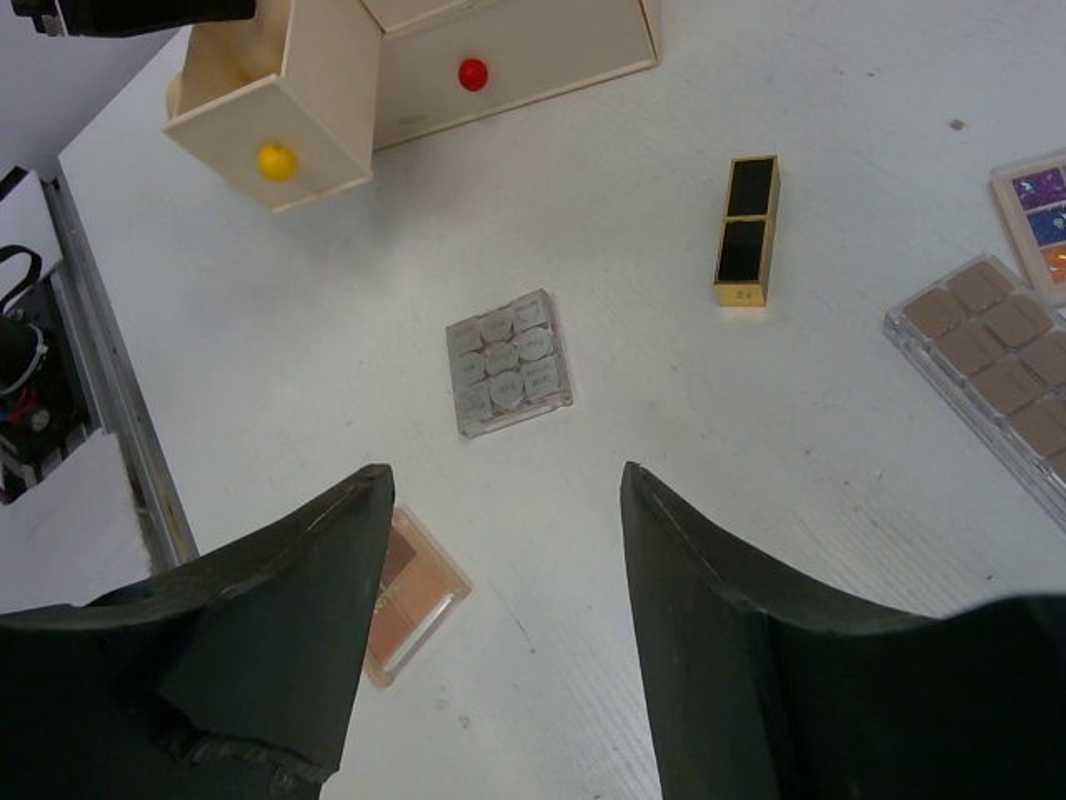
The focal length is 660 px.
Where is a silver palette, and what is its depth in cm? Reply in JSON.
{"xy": [505, 350], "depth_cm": 36.5}
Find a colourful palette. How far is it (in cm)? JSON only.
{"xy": [1026, 187], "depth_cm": 28.9}
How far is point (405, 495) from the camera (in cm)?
37.3
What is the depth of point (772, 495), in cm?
29.2
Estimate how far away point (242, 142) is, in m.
0.331
